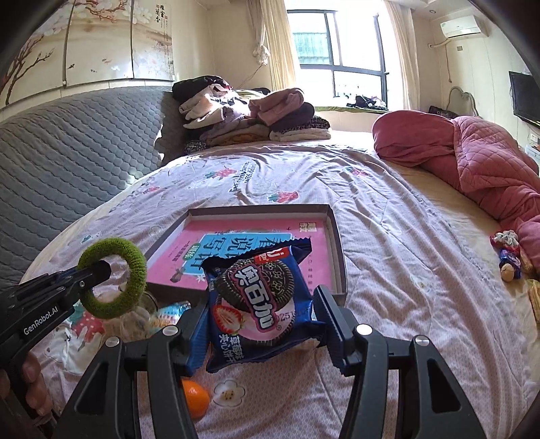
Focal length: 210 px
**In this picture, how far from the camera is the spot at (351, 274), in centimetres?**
26.2cm

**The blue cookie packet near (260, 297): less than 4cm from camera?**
Nope

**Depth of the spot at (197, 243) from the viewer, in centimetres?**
36.4cm

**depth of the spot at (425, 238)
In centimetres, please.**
28.5cm

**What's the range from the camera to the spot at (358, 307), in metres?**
0.215m

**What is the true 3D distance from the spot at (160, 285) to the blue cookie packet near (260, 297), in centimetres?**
19.8cm

